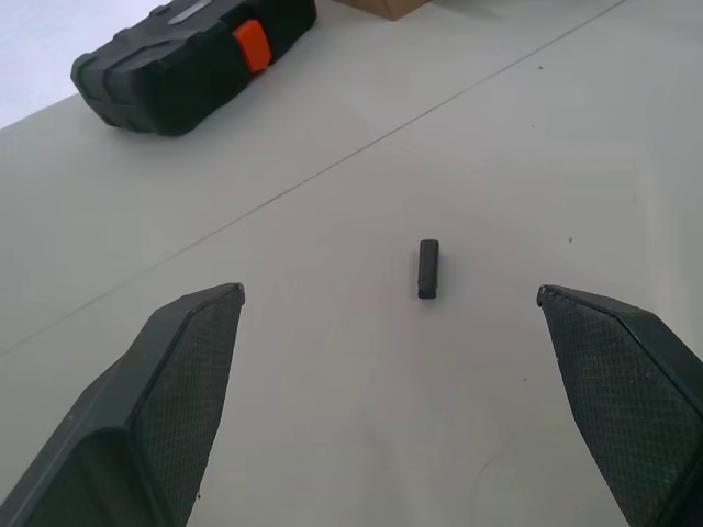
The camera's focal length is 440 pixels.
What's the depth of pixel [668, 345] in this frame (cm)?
6.7
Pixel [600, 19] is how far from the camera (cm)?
34.4
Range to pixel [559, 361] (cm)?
9.3
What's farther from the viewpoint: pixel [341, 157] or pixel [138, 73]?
pixel [138, 73]
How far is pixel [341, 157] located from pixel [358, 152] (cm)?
1.3
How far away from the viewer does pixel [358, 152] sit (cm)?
31.3
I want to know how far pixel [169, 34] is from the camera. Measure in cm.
40.8
